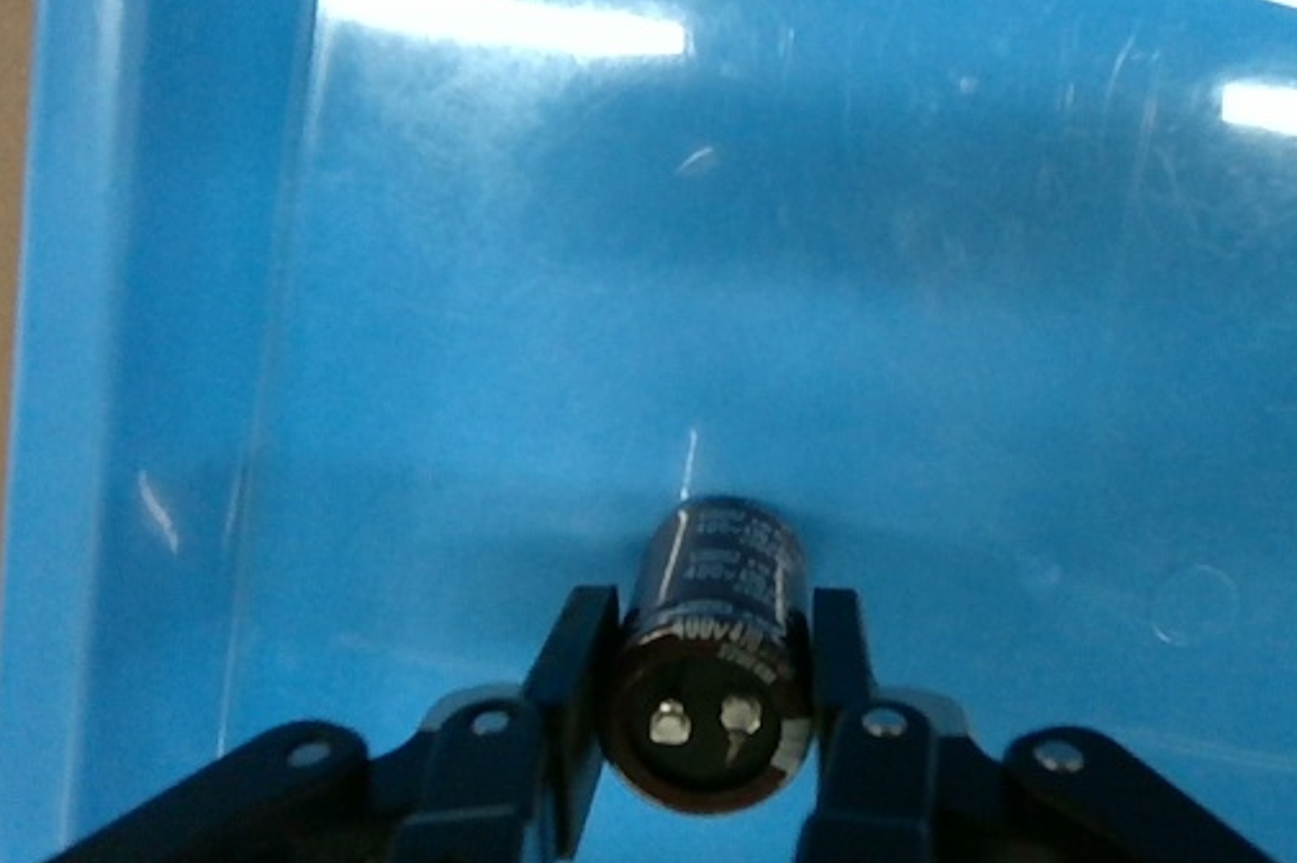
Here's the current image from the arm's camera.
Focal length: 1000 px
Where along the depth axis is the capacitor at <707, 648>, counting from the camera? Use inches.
5.3 in
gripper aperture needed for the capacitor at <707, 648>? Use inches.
1.1 in
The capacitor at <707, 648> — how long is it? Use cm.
5.1 cm
